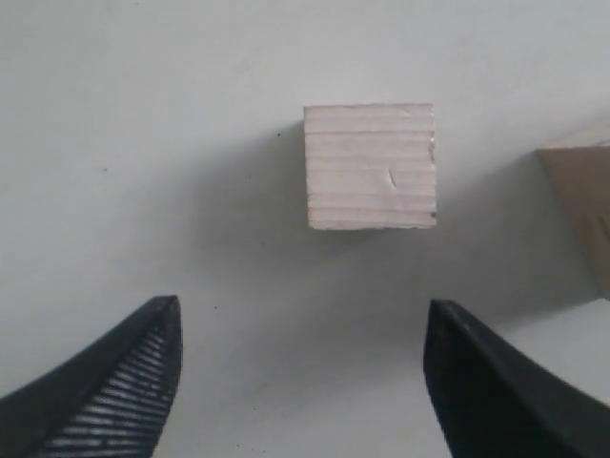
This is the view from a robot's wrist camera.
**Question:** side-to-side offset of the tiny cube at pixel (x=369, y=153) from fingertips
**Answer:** Something like 24 millimetres to the right.

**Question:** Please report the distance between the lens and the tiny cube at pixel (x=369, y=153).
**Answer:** About 181 millimetres.

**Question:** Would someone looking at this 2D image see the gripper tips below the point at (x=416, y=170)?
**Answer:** Yes.

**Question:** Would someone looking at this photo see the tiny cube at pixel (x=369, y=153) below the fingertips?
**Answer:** No.

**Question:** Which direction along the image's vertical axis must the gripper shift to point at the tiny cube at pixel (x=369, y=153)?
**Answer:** Looks like up.

